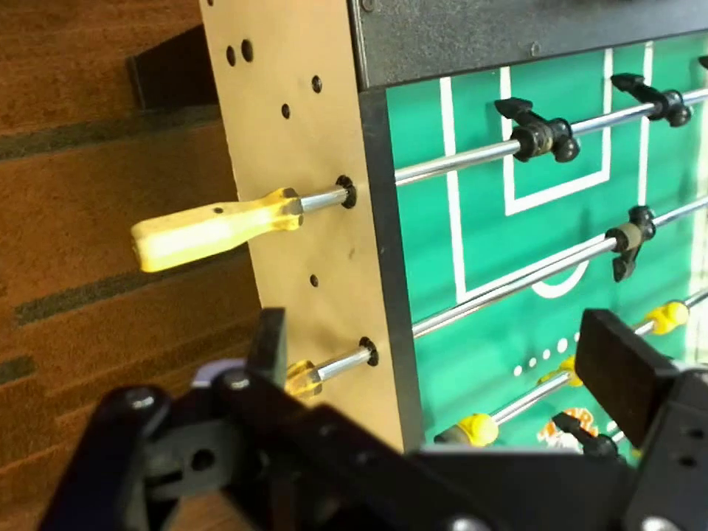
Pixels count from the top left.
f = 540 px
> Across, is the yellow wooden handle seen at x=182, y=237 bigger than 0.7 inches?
yes
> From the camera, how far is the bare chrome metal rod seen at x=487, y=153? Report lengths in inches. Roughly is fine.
~21 inches
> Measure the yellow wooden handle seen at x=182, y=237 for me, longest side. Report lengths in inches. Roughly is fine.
~5 inches
